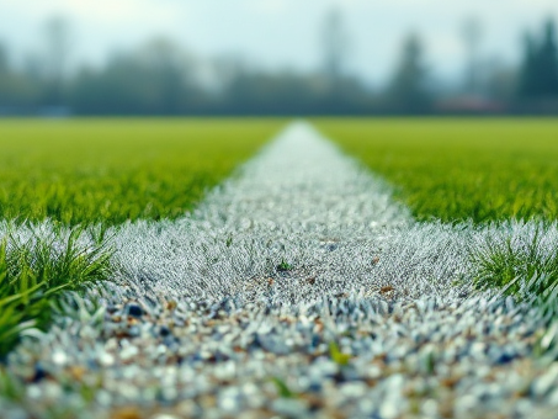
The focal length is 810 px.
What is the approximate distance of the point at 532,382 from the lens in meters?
1.55

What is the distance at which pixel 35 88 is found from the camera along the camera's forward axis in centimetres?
6058

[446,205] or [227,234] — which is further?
[446,205]

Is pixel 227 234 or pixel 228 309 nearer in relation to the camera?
pixel 228 309

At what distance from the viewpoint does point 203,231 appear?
3.29 metres

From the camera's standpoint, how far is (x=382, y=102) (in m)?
57.0

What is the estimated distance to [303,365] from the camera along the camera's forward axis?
5.60 ft

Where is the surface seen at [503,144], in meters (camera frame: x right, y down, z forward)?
(3.42, -1.00, 12.21)

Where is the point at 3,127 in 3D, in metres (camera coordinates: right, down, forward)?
(-9.15, -2.77, 26.98)

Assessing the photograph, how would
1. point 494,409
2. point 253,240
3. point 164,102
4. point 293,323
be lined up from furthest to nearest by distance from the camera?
point 164,102
point 253,240
point 293,323
point 494,409

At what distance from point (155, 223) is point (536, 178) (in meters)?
3.06

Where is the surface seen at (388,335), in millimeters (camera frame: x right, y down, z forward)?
(250, 282, 1875)

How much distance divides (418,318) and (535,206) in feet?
6.11

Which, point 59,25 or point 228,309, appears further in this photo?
point 59,25

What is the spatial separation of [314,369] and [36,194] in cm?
278

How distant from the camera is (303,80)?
195 feet

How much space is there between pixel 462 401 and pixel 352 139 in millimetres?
13687

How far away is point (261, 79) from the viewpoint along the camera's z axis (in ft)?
191

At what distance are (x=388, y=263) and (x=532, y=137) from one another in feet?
48.3

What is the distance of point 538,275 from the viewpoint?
7.22 feet

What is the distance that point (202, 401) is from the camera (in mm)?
1545

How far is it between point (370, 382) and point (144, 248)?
4.24ft

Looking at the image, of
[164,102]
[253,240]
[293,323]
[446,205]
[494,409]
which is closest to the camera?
[494,409]
